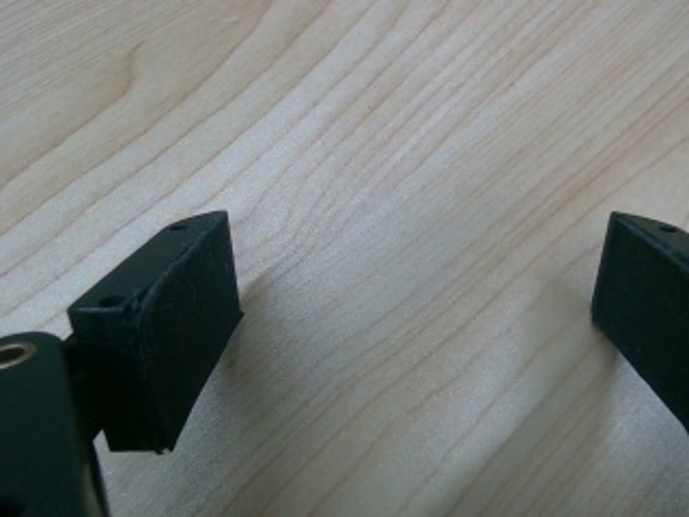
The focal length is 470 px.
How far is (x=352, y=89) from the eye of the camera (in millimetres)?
127

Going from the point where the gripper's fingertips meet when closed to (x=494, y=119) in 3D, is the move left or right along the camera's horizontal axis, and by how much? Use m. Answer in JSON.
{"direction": "right", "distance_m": 0.025}

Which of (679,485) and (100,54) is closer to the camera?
(679,485)

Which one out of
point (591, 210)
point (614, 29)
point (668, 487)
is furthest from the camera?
point (614, 29)

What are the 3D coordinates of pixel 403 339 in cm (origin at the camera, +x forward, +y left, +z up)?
(10.0, -1.3, -1.7)

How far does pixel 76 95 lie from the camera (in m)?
0.132

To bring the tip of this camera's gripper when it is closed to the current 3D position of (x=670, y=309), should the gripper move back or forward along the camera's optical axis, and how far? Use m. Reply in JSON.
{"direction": "back", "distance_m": 0.036}

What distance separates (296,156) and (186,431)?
6.8 centimetres

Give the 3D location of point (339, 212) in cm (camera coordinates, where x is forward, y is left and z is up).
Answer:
(11.3, 0.1, 1.1)

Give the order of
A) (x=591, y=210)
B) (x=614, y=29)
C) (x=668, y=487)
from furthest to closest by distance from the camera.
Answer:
(x=614, y=29)
(x=591, y=210)
(x=668, y=487)

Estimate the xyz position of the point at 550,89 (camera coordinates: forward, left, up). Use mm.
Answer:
(124, -57, 47)

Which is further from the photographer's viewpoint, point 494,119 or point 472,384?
point 494,119

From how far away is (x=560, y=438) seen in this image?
8.9 cm

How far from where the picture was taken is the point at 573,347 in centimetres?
9.6

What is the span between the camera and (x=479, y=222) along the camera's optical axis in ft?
0.359

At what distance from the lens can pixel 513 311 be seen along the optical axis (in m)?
0.101

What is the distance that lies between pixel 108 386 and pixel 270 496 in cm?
4.1

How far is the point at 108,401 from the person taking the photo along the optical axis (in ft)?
0.225

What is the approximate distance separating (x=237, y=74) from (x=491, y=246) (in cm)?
8.3

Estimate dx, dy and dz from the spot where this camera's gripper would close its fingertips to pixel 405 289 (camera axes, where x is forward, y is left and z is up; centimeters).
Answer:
(-0.2, 0.1, -1.2)

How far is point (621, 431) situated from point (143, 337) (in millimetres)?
89

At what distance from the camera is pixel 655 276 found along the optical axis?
0.073 meters

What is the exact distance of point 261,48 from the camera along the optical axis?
13.5cm

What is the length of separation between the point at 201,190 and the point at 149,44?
0.053m

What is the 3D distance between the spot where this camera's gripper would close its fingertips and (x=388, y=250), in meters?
0.005

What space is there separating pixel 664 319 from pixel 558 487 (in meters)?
0.039
